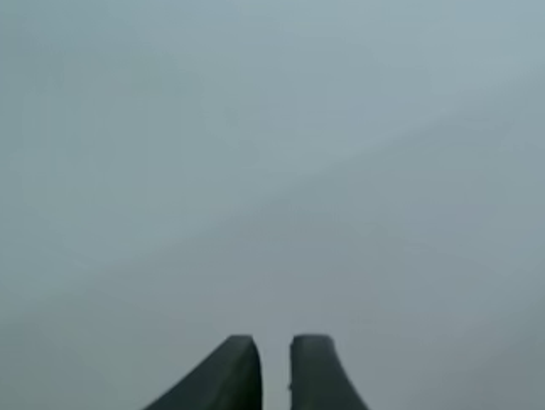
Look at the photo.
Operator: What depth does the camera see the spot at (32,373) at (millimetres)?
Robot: 452 mm
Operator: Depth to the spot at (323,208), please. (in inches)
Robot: 15.9 in
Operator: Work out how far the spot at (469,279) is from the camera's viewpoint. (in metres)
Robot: 0.453 m
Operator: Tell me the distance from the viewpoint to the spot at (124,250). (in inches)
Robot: 15.9 in
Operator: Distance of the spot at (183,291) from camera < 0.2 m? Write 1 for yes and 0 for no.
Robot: 0
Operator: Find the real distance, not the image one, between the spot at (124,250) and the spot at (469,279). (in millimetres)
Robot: 234 mm
